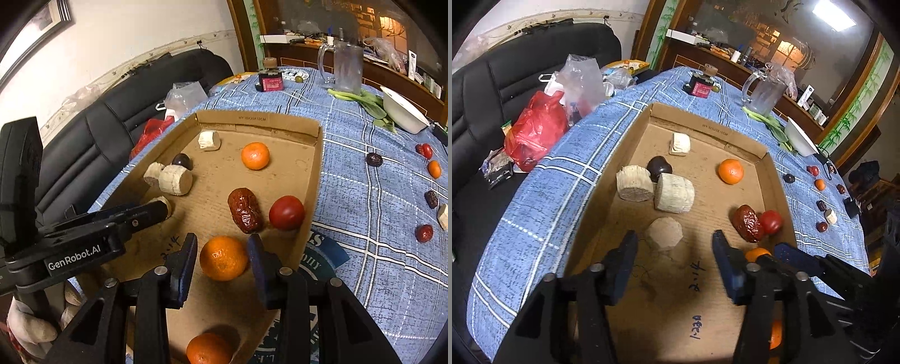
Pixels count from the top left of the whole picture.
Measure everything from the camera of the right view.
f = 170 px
Question: How far does the camera sit from the red date at 748,223? Report lengths in inches.
Answer: 6.5 inches

Question: Compute the norm of the vector from the red date at 748,223 to the shallow cardboard box at 703,131. Report lengths in inches.
Answer: 5.9 inches

Question: Tell me the distance between the camera and the shallow cardboard box at 703,131. Report lengths in inches.
Answer: 9.7 inches

Question: Determine the additional camera distance of the dark round fruit at 659,167 over the cane chunk at 664,233. Report lengths in inches.
Answer: 1.5 inches

